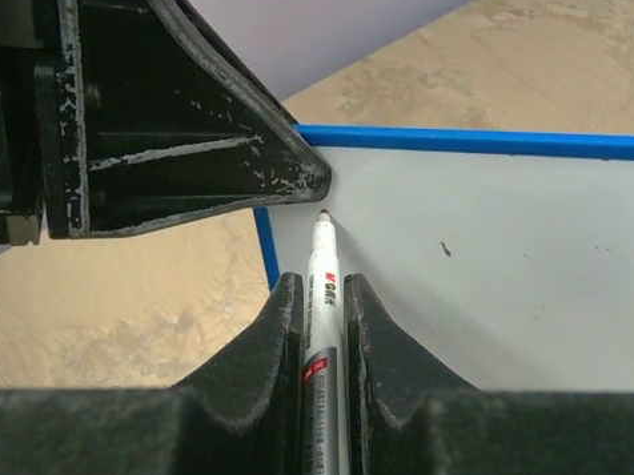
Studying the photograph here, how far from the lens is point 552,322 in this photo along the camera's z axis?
19.6 cm

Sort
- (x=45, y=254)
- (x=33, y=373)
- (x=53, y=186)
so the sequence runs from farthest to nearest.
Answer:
1. (x=45, y=254)
2. (x=33, y=373)
3. (x=53, y=186)

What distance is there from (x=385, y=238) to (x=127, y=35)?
4.18 inches

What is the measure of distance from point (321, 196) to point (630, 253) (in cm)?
9.8

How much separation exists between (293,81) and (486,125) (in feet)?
0.693

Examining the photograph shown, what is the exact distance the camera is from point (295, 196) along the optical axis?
192 millimetres

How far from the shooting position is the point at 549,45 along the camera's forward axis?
1.752 feet

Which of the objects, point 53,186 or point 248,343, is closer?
point 248,343

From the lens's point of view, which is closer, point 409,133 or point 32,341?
point 409,133

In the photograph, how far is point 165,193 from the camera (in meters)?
0.175

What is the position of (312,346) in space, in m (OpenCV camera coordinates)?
(-0.001, 0.023, 0.124)

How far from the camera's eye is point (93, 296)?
46.9 centimetres

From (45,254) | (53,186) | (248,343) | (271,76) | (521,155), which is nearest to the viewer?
(248,343)

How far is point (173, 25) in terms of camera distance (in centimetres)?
13.9

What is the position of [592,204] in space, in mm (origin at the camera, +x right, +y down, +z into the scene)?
(82, -10, 169)

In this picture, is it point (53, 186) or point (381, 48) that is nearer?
point (53, 186)

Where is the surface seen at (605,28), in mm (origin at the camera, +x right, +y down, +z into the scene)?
(273, -198, 533)

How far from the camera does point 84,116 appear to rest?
5.50 inches

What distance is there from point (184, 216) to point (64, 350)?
320 millimetres

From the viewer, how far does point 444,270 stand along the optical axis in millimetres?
201

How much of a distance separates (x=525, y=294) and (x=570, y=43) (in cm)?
42.6

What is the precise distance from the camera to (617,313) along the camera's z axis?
0.184m

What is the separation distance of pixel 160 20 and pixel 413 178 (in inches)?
3.54
